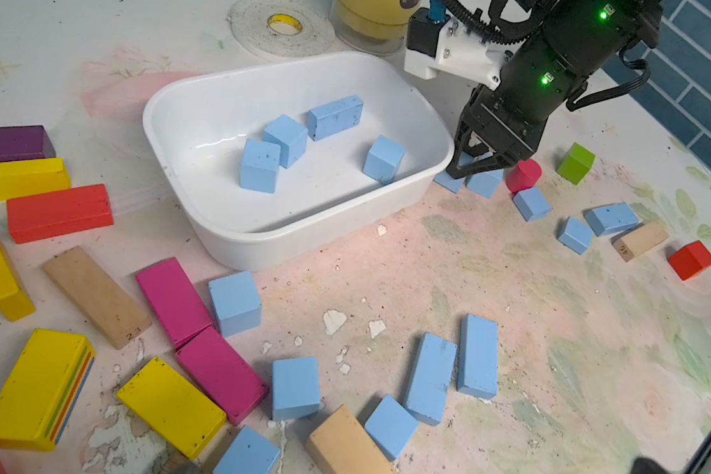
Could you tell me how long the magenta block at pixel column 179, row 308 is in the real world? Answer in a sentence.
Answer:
I'd say 59 mm.
